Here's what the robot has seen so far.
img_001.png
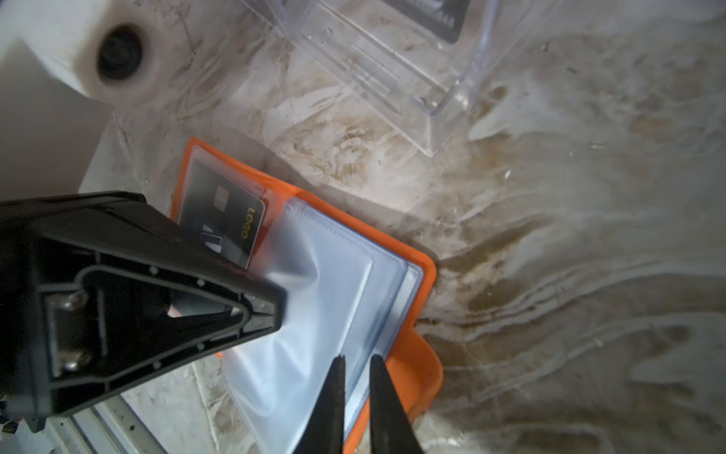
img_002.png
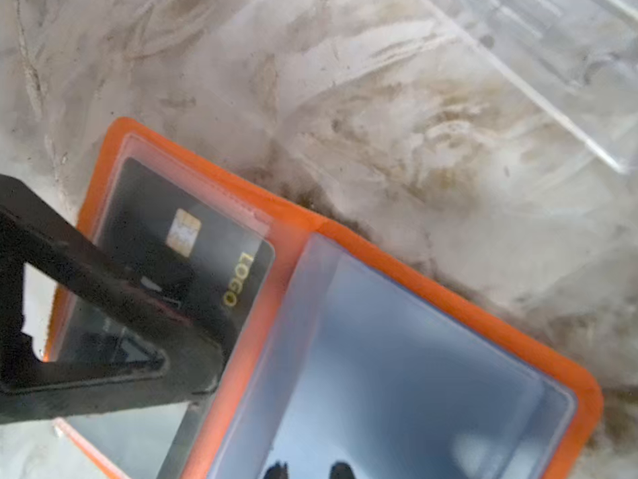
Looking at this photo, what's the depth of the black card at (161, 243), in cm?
It's roughly 13.0 centimeters from the lens.
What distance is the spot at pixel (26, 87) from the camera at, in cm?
Depth: 21.5 centimeters.
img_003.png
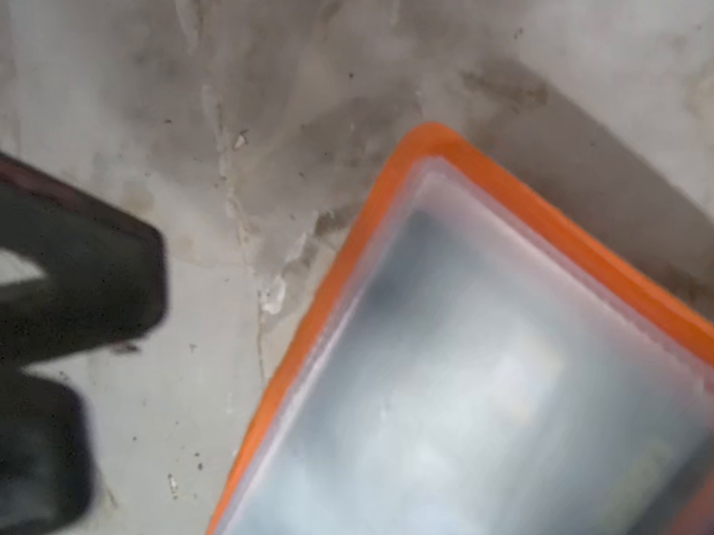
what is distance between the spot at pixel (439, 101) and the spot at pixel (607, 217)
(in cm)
About 4.1 centimeters, straight-line.
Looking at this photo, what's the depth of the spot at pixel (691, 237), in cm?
It's about 9.1 centimeters away.
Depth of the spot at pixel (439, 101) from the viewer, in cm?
Maybe 12.5 centimeters.
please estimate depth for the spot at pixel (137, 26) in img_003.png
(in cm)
It's 19.1 centimeters away.
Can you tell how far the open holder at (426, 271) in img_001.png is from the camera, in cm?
It's about 10.8 centimeters away.
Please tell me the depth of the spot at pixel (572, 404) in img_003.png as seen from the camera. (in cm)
8.4 centimeters from the camera.
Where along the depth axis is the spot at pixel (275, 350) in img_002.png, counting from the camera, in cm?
I'd say 12.5 centimeters.
